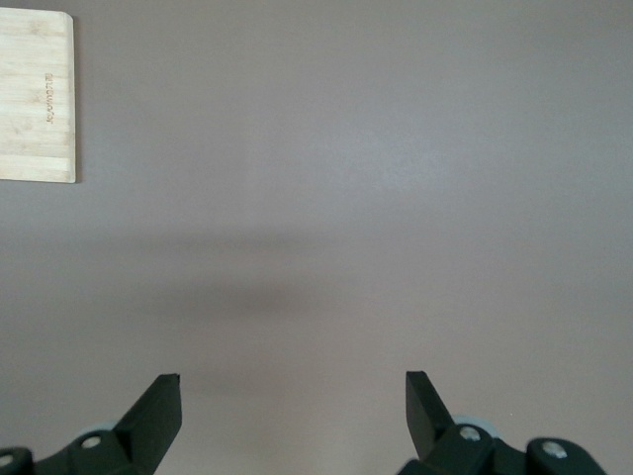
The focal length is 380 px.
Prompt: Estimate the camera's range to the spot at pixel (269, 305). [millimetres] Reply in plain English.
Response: From the viewpoint of this photo, the spot at pixel (269, 305) is 607 mm away.

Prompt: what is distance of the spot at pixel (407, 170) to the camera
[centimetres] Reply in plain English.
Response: From the lens, the spot at pixel (407, 170) is about 57.9 cm away.

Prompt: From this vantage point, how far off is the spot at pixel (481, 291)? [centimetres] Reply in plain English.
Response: In camera coordinates, the spot at pixel (481, 291) has a depth of 60.0 cm.

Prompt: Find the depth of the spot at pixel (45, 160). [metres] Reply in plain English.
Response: From where the picture was taken, the spot at pixel (45, 160) is about 0.569 m away.

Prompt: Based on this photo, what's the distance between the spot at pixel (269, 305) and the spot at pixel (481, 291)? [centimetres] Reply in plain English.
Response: From the spot at pixel (269, 305) to the spot at pixel (481, 291) it is 33.4 cm.

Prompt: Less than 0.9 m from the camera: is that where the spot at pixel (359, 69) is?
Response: Yes

